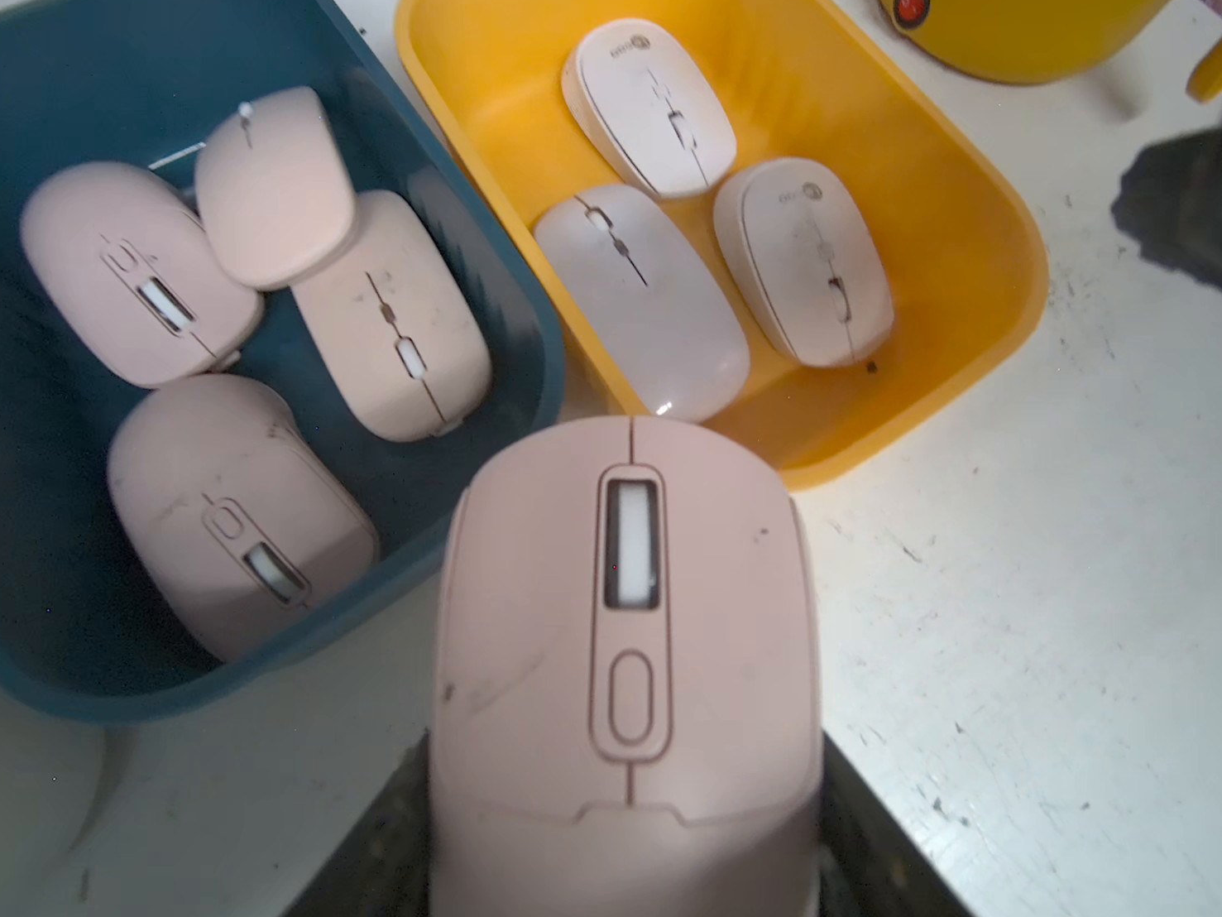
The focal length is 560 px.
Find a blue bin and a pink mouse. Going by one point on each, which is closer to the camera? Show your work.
Blue bin: at (124, 63), depth ≈ 21.6 cm
Pink mouse: at (626, 735), depth ≈ 7.1 cm
Compare the depths: 7.1 < 21.6
Closer to the camera: pink mouse
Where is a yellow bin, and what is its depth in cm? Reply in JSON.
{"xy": [494, 11], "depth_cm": 24.5}
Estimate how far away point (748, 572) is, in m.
0.08
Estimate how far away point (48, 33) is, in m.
0.20
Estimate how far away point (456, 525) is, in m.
0.09
